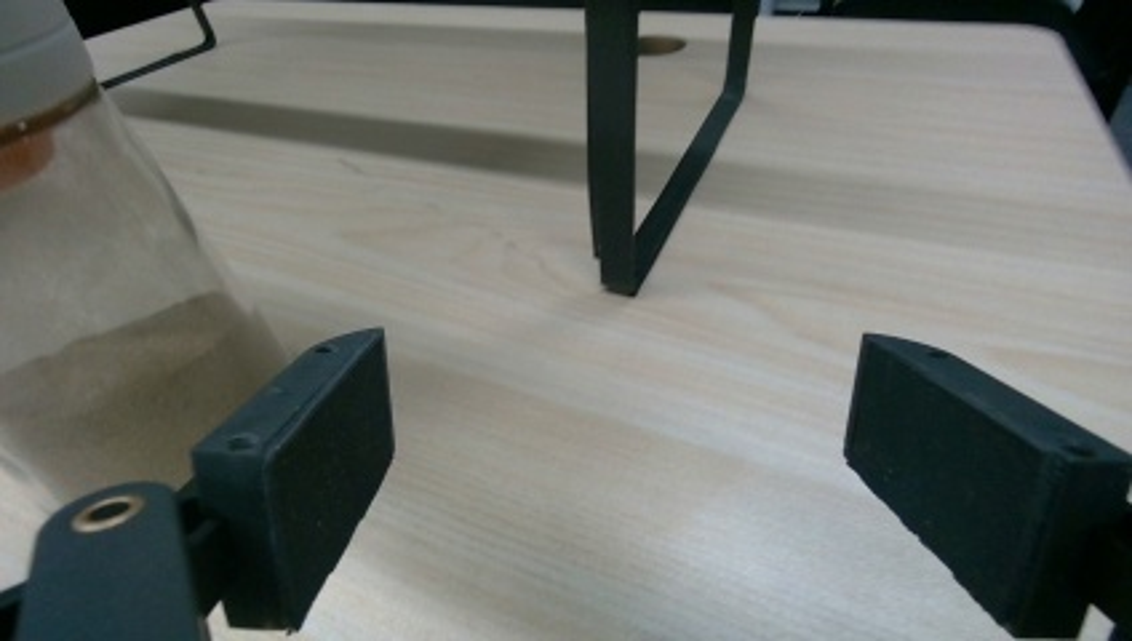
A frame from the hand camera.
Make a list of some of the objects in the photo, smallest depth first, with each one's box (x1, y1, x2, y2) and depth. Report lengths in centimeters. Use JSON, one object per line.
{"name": "clear plastic bottle", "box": [0, 0, 283, 523], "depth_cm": 7.2}
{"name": "black metal stand", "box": [585, 0, 758, 296], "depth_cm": 11.1}

